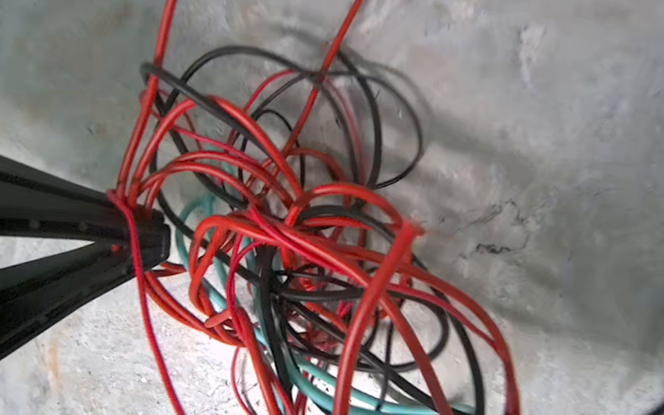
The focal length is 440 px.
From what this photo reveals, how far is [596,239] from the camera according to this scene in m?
0.17

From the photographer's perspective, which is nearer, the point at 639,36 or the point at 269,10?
the point at 639,36

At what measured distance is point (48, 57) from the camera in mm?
263

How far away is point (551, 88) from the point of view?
0.17 meters

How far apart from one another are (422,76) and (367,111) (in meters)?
0.03

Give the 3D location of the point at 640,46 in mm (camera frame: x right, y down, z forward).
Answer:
(116, -57, 162)

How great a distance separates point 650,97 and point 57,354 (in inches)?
12.10

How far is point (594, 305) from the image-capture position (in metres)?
0.17

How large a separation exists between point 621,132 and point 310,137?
12.6 centimetres

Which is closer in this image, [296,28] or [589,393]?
[589,393]

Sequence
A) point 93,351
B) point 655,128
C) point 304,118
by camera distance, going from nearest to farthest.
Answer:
point 655,128 → point 304,118 → point 93,351

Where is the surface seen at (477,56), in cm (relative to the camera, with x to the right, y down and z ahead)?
(6.1, -5.9, 18.2)

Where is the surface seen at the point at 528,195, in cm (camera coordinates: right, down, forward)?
(7.8, -0.5, 17.4)

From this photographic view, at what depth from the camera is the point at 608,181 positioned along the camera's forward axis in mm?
165

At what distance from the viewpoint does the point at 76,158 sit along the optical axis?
0.25 meters

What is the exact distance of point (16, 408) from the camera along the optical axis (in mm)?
259

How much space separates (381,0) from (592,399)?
0.571 feet

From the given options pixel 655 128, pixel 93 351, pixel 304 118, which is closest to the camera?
pixel 655 128

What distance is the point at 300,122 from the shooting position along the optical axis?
0.20m

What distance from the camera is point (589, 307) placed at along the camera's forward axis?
6.52 inches

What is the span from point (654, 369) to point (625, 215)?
2.06 inches

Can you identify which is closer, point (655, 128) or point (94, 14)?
point (655, 128)

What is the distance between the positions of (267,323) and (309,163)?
7.6cm
